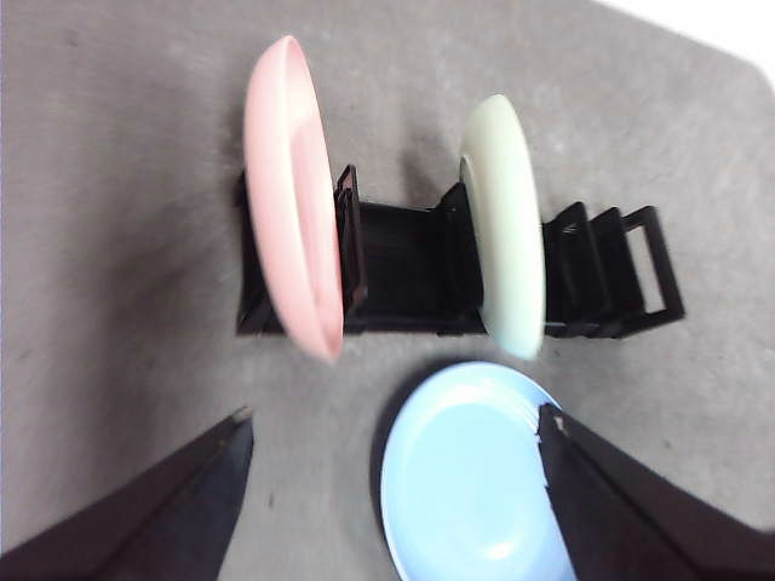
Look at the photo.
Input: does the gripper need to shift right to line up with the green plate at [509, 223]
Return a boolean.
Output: true
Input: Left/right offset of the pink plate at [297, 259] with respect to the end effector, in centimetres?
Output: 5.0 cm left
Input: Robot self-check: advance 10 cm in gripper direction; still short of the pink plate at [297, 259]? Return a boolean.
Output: true
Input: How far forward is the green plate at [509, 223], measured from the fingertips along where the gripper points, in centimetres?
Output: 22.1 cm
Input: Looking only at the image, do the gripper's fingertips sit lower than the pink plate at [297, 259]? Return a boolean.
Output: true
